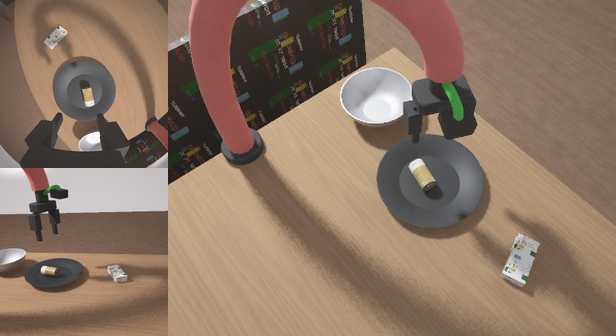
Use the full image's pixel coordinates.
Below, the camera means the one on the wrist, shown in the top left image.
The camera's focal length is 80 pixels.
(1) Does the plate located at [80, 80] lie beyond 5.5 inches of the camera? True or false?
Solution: True.
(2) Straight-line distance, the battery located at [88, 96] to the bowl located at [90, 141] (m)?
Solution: 0.25 meters.
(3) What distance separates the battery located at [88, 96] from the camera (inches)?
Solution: 10 inches.
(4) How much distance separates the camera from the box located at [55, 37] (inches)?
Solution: 10 inches.
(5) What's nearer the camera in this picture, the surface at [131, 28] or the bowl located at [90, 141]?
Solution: The surface at [131, 28].
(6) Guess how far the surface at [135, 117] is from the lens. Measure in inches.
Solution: 12 inches.
